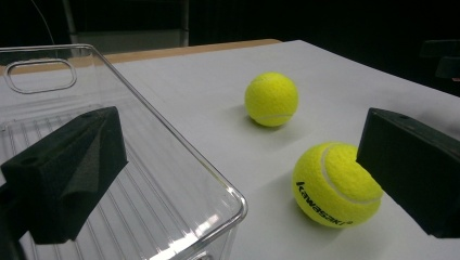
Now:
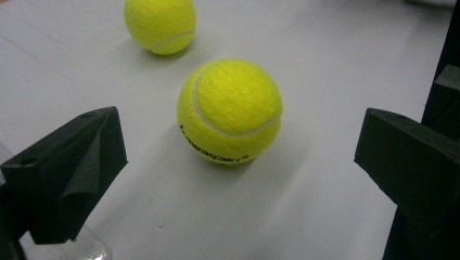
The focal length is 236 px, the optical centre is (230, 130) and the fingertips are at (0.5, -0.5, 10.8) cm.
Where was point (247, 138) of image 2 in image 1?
[360, 206]
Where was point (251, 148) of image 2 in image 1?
[358, 216]
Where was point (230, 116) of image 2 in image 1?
[352, 185]
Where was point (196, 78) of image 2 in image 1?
[324, 150]
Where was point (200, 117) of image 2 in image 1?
[326, 179]
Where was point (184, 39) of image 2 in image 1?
[285, 119]
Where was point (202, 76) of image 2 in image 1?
[329, 150]
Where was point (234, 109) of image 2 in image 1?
[357, 181]
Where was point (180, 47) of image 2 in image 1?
[279, 123]
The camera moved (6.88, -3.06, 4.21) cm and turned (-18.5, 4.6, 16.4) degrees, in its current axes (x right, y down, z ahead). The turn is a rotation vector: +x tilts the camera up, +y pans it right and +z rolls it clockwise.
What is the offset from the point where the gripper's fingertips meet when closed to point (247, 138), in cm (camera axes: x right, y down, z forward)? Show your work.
Same point in image 1: (360, 206)
Lens distortion: small
Without the rotation = (360, 206) rotated by (18.5, -4.6, -16.4) degrees = (338, 93)
Shift in x = 338 − 247 = 91 px
Pixels from centre = 338 − 230 = 108 px
Depth = (focal length × move right − pixels from centre × move ahead) / shift = (236 × 6.88 − 108 × 4.21) / 91 = (1623.68 − 454.68) / 91 = 1169 / 91 = 12.8 cm
Right of the camera = (x − centre x) × depth / focal length = (247 − 230) × 12.8 / 236 = 0.9 cm
Down from the camera = (y − centre y) × depth / focal length = (138 − 130) × 12.8 / 236 = 0.4 cm
Offset = (right, down, depth) − fingertips = (0.9, 0.4, 12.8) − (0.5, -0.5, 10.8) = (0.4, 0.9, 2.0) cm
Between the fingers? no
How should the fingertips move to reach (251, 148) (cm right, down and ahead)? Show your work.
Same point in image 1: (358, 216)
Lens distortion: small
Without the rotation = (358, 216) rotated by (18.5, -4.6, -16.4) degrees = (337, 102)
Shift in x = 337 − 251 = 86 px
Pixels from centre = 337 − 230 = 107 px
Depth = (focal length × move right − pixels from centre × move ahead) / shift = (236 × 6.88 − 107 × 4.21) / 86 = (1623.68 − 450.47) / 86 = 1173.21 / 86 = 13.6 cm
Right of the camera = (x − centre x) × depth / focal length = (251 − 230) × 13.6 / 236 = 1.2 cm
Down from the camera = (y − centre y) × depth / focal length = (148 − 130) × 13.6 / 236 = 1.0 cm
Offset = (right, down, depth) − fingertips = (1.2, 1.0, 13.6) − (0.5, -0.5, 10.8) = (0.7, 1.5, 2.8) cm
Between the fingers? no
